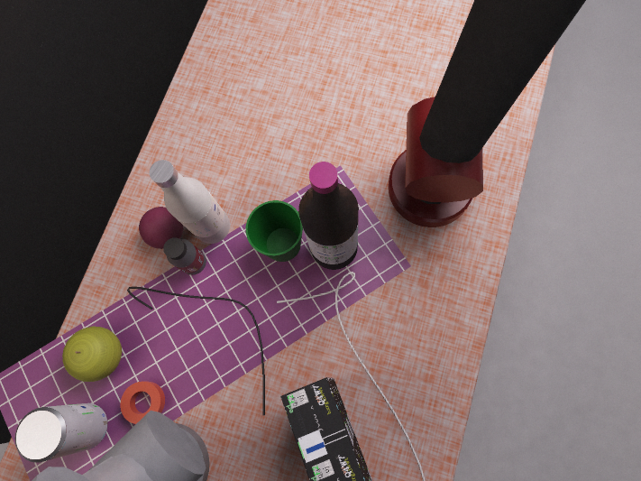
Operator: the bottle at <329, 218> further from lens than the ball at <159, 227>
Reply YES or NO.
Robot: NO
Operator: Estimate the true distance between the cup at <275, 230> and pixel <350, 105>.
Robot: 25.9 centimeters
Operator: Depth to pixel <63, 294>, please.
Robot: 125.4 centimeters
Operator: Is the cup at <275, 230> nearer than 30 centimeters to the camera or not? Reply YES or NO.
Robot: NO
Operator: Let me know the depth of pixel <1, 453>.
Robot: 168.3 centimeters
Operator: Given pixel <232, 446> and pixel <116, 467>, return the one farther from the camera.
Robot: pixel <232, 446>
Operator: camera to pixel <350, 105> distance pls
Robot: 89.0 centimeters
